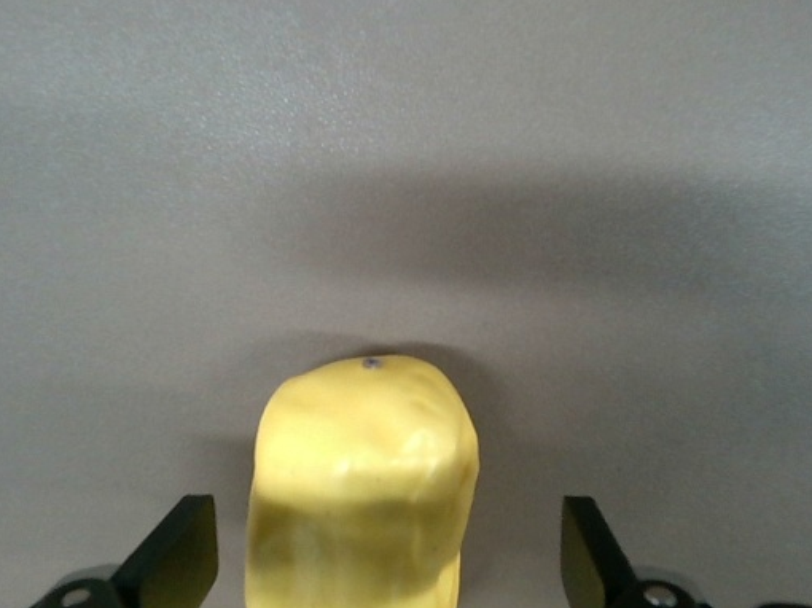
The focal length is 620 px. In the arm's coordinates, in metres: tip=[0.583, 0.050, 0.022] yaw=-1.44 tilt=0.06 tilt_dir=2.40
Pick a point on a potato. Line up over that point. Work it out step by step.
Potato: at (362, 514)
Going straight down, the gripper lands at: (389, 539)
Gap right in the image: about -0.004 m
Gap up in the image: about 0.017 m
Image right, in the arm's axes = (cos(yaw), sin(yaw)) = (cos(-1.44), sin(-1.44)) = (0.130, -0.991)
Image up, in the arm's axes = (-sin(yaw), cos(yaw)) = (0.991, 0.130)
Move = gap right * image right + gap up * image up = -0.004 * (0.130, -0.991) + 0.017 * (0.991, 0.130) = (0.016, 0.006) m
Goal = tip + move = (0.583, 0.050) + (0.016, 0.006) = (0.599, 0.056) m
Distance to move = sqrt(0.016^2 + 0.006^2) = 0.017 m
Lined up already (within 0.02 m)? 0.017 < 0.02, so yes
